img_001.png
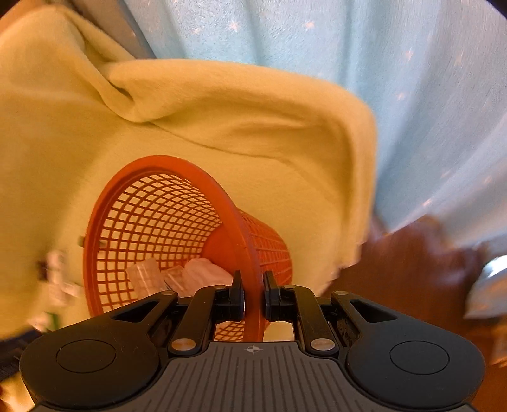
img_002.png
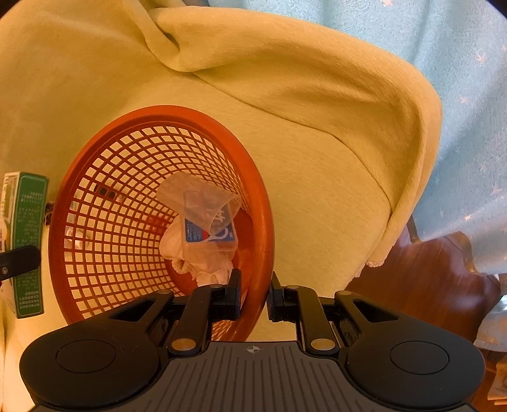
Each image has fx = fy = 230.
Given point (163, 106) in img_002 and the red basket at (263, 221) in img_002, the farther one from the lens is point (163, 106) in img_002.
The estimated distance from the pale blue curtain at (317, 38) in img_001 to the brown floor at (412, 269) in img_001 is 76.3 centimeters.
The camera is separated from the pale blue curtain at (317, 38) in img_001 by 28.6 centimeters.
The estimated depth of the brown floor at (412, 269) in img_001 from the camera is 67.9 centimeters.
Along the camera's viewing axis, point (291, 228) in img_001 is 37.6 centimeters out.
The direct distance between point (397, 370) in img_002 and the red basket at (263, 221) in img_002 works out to 8.4 centimeters.
